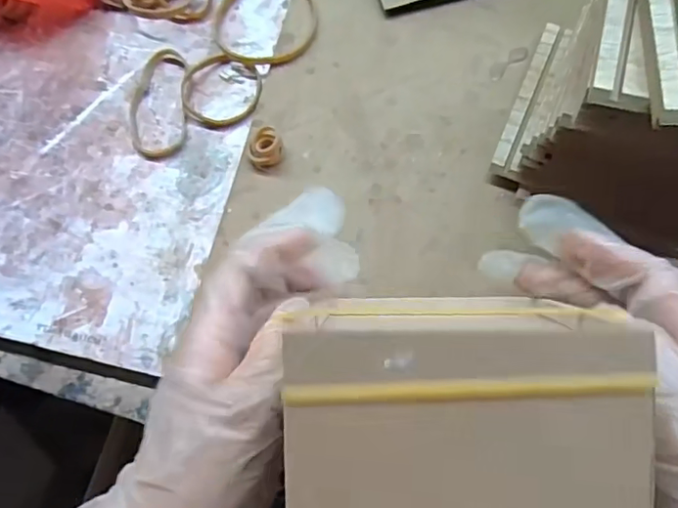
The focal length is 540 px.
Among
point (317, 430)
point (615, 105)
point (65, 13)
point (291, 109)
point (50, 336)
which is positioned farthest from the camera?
point (65, 13)

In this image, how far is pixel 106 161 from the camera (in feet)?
1.117

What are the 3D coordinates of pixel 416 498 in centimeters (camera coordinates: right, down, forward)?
(2.5, 7.8, 16.8)

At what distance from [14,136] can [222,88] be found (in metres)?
0.136

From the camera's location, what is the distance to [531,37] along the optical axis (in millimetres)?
358

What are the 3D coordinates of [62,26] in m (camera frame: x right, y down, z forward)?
(-0.188, -0.153, 0.379)

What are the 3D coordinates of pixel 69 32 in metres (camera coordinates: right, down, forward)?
(-0.180, -0.147, 0.374)

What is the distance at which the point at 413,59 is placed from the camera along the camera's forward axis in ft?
1.168

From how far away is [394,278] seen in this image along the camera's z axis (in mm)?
310

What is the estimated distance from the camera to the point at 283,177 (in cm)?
33.0

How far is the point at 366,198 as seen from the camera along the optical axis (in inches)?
12.79

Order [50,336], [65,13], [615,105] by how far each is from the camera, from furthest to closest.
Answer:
[65,13], [50,336], [615,105]

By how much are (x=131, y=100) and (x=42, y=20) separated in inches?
3.88

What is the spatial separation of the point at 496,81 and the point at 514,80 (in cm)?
1.1

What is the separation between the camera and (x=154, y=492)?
0.607 ft

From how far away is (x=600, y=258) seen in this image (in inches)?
9.15

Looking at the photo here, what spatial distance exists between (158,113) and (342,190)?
13.0 cm

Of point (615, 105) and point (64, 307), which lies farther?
point (64, 307)

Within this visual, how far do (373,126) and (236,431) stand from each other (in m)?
0.217

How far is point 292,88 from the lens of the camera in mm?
349

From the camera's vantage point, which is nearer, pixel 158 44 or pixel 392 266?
pixel 392 266

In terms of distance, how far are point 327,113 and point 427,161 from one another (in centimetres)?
6.9

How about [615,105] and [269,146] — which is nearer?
[615,105]
